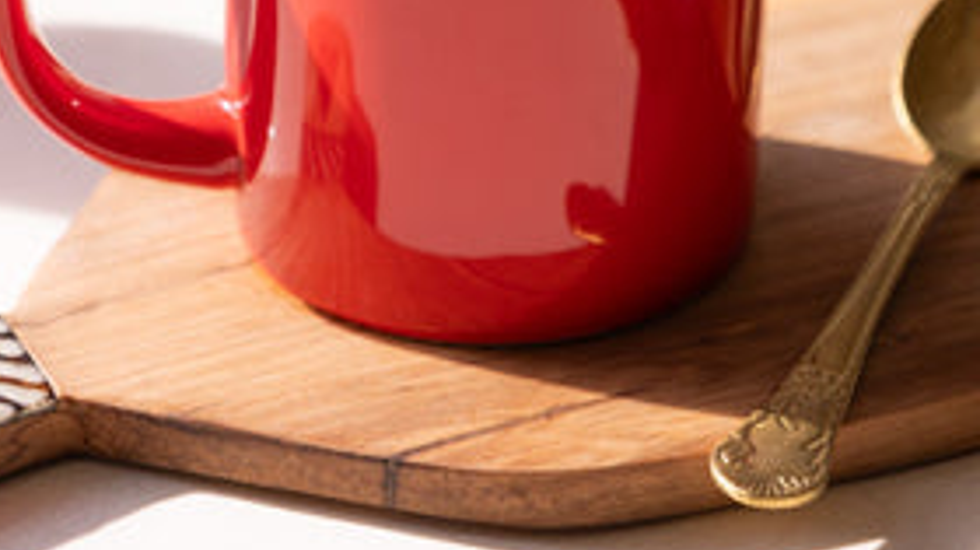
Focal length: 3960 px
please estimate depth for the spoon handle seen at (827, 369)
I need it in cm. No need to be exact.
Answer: 58 centimeters
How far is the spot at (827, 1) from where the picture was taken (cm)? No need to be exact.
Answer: 69 centimeters
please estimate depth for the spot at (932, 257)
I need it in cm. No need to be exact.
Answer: 62 centimeters
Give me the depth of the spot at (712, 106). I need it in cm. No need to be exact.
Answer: 60 centimeters
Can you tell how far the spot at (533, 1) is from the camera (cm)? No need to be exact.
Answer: 58 centimeters
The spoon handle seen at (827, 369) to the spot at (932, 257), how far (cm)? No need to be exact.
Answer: 4 centimeters
